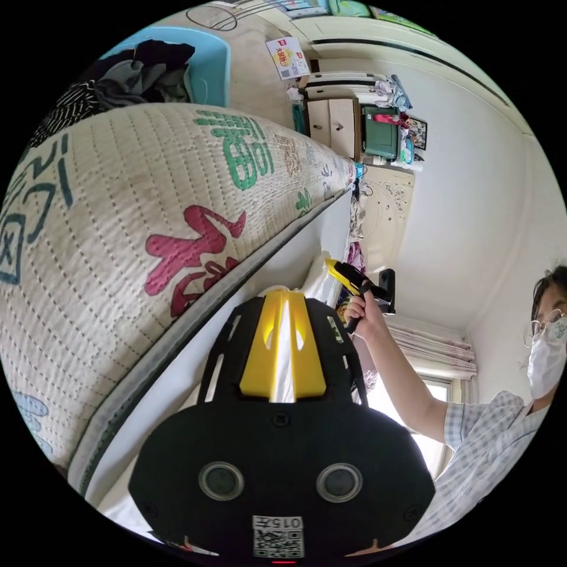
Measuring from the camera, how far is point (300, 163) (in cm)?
23.0

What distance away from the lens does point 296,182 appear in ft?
0.74

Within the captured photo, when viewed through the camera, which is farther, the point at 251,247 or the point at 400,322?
the point at 400,322

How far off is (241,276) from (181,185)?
8.8 cm

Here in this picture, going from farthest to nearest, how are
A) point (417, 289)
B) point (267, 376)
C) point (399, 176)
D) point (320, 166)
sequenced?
point (417, 289), point (399, 176), point (320, 166), point (267, 376)

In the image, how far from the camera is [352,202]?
1048 millimetres

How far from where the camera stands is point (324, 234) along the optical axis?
15.44 inches

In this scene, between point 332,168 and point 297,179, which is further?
point 332,168

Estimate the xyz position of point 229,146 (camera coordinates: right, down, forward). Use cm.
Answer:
(-4.5, -11.5, 9.8)

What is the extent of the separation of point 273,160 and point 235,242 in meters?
0.11

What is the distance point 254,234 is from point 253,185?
4.9 centimetres

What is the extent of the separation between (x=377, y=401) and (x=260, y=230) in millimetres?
2126

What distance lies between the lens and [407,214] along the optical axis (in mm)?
1243

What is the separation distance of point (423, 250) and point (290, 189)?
1919 mm

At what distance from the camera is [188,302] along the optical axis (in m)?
0.10

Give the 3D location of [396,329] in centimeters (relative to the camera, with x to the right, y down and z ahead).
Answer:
(150.6, 53.6, 192.6)

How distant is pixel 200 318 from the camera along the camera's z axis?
108 millimetres

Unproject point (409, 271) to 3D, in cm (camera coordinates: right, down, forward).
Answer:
(145.4, -21.6, 161.3)

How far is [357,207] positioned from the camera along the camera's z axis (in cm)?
108.1

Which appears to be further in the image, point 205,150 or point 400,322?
point 400,322

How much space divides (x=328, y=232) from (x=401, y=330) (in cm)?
219.4

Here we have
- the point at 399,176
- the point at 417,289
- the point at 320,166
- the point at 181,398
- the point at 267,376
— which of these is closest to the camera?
the point at 267,376

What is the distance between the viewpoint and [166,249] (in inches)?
3.21
